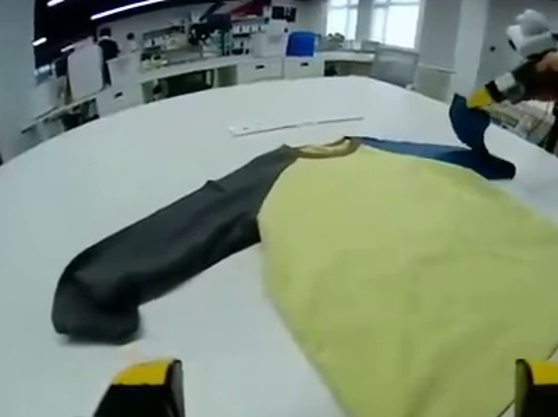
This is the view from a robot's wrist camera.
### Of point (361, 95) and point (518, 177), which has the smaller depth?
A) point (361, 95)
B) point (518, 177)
B)

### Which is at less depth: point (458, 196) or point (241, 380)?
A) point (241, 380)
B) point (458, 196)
A)

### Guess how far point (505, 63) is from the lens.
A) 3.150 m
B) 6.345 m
A)

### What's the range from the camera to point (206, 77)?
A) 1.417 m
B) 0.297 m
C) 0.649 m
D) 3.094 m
D)

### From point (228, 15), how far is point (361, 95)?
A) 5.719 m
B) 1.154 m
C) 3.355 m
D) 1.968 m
A)

